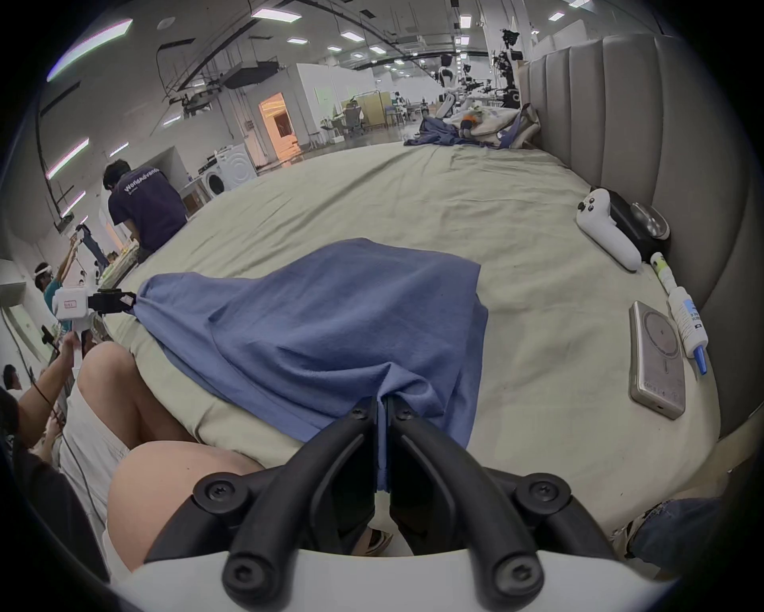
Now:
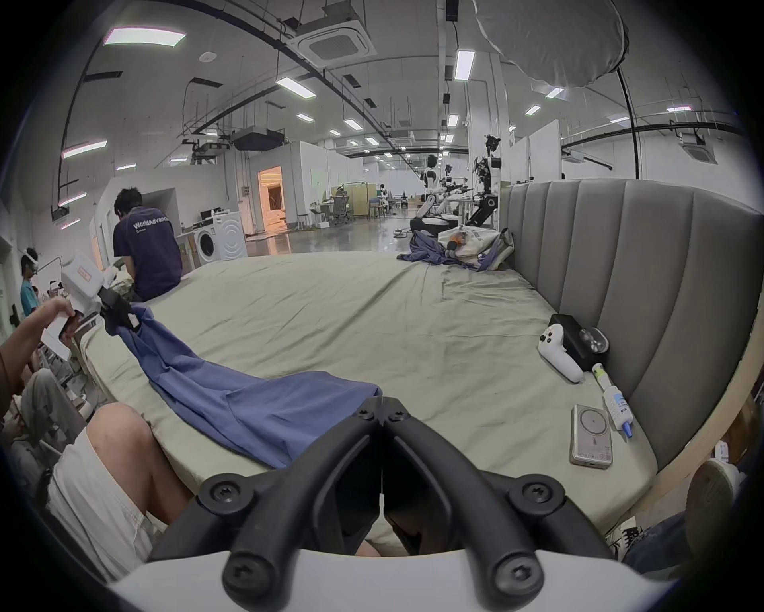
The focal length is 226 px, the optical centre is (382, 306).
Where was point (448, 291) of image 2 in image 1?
[458, 163]
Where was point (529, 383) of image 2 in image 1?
[567, 259]
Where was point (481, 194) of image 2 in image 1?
[504, 88]
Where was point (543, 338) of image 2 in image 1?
[583, 207]
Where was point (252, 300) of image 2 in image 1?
[242, 211]
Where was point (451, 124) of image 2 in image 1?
[465, 26]
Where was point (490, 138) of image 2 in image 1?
[506, 32]
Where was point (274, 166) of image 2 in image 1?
[274, 94]
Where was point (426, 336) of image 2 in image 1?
[421, 202]
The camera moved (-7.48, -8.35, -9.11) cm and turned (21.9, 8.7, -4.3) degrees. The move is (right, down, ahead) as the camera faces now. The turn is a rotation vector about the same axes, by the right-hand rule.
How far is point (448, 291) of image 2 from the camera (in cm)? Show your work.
Same point in image 1: (458, 163)
Lens distortion: too large to triangulate
Depth ≈ 63.8 cm
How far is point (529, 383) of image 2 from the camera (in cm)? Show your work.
Same point in image 1: (567, 259)
Lens distortion: too large to triangulate
Depth ≈ 30.1 cm
